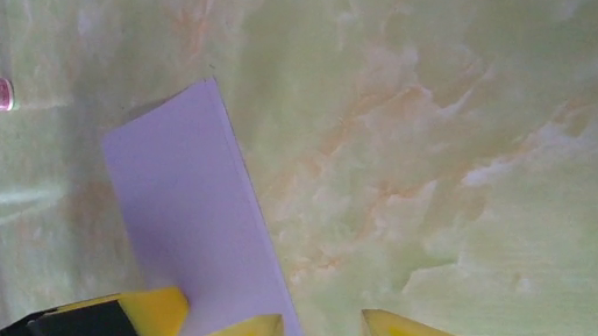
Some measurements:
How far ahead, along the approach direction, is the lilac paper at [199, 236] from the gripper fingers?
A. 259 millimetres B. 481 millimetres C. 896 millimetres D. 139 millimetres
D
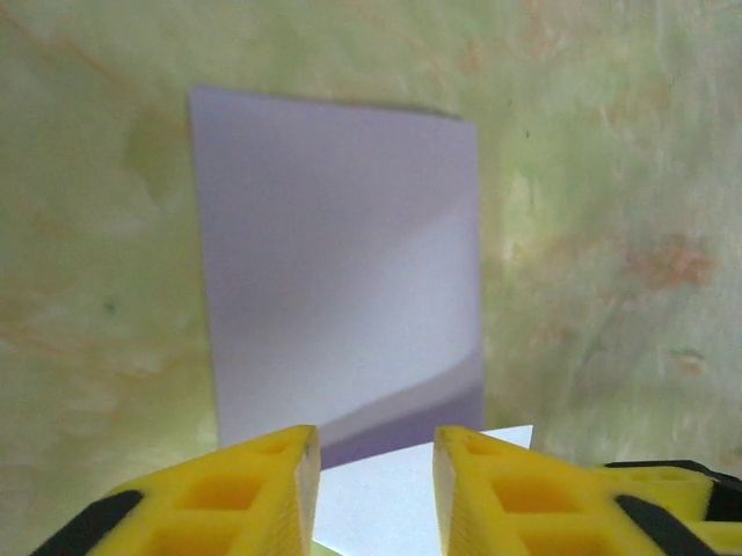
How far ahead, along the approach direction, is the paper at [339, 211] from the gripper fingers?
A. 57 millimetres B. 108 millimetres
A
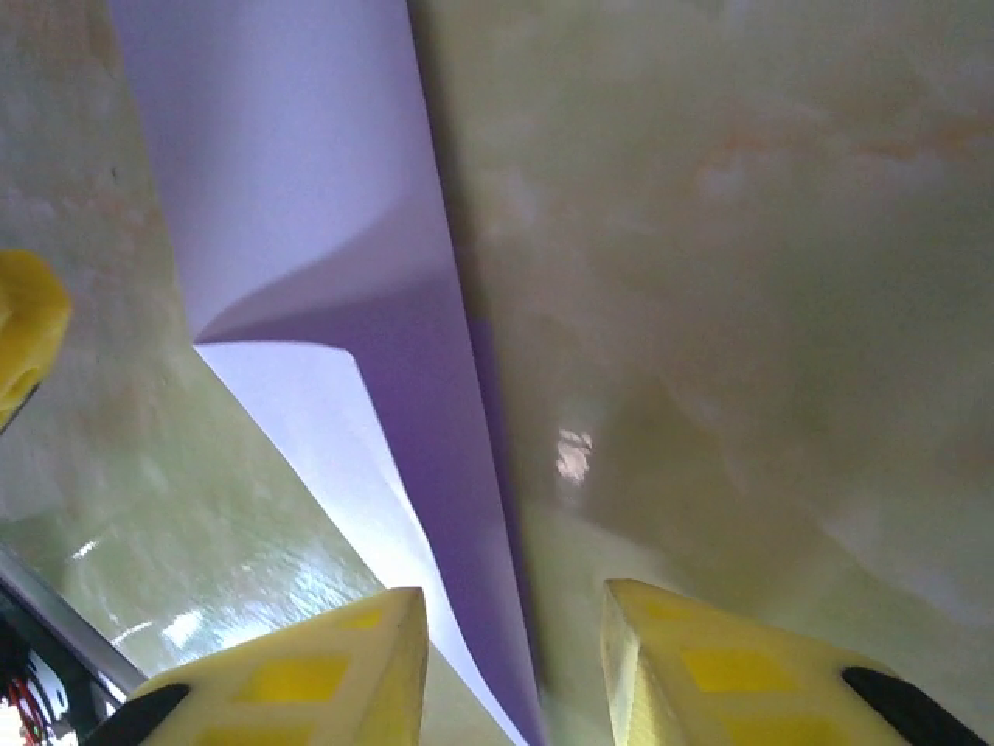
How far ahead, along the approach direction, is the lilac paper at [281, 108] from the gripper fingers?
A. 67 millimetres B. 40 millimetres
A
